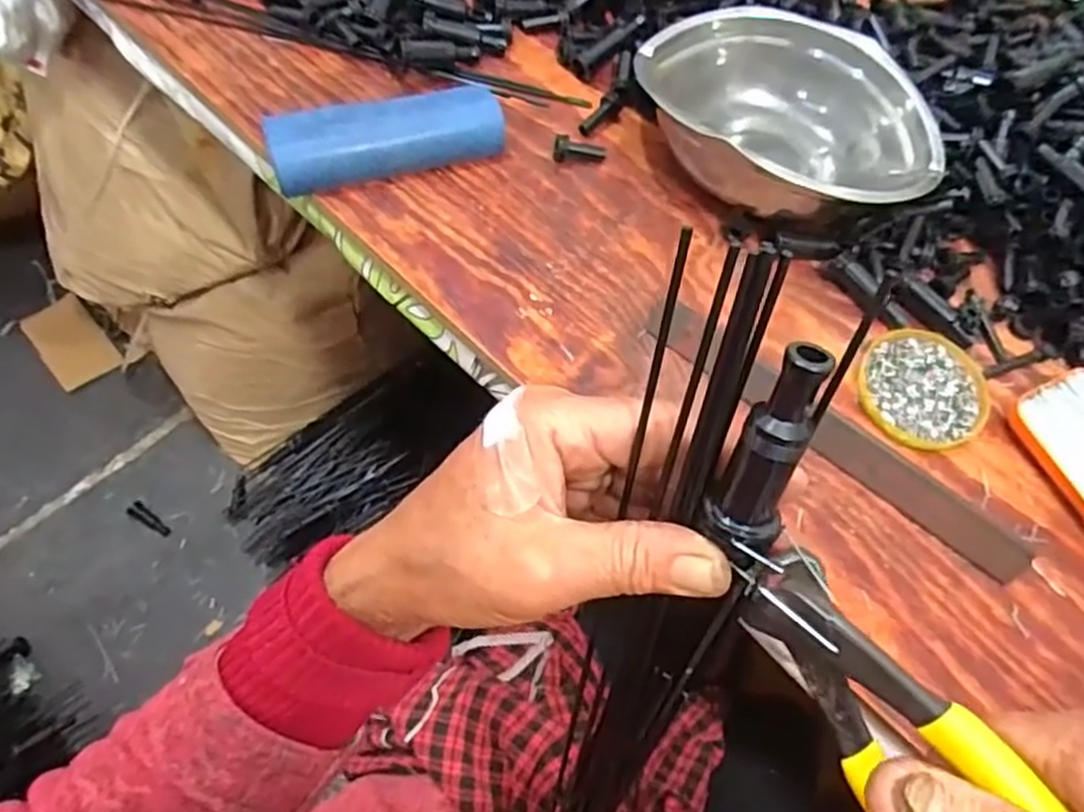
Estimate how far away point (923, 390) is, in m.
0.492
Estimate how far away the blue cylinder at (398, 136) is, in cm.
53.3
